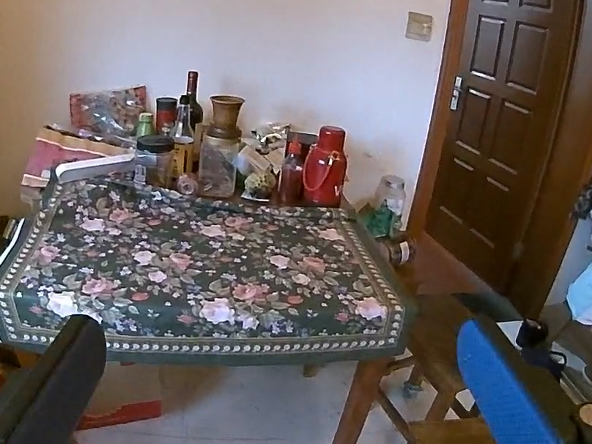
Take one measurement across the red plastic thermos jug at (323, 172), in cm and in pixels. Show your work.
True span ≈ 19.9 cm
Endpoints: (319, 205), (331, 126)
Apparent span = √((331 - 319)² + (205 - 126)²) = 80 px
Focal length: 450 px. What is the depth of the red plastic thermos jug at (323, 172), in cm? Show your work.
Depth = focal length · true span / apparent span = 450 · 19.9 / 80 = 111.9 cm
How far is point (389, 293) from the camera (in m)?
0.812
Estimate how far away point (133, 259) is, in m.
0.823
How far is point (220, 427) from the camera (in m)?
1.299
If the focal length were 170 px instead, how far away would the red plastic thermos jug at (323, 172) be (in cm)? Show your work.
Depth = focal length · true span / apparent span = 170 · 19.9 / 80 = 42.3 cm
